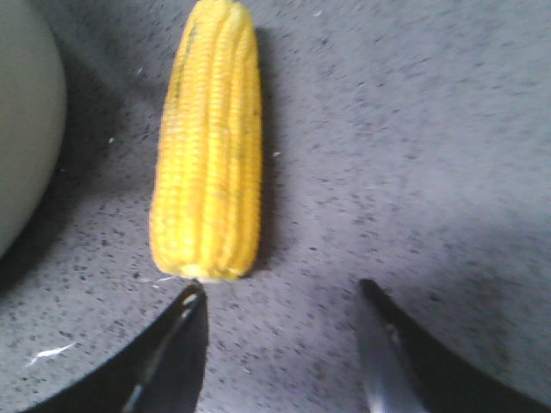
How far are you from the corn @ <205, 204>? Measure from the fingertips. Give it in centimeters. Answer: 7.8 cm in a straight line.
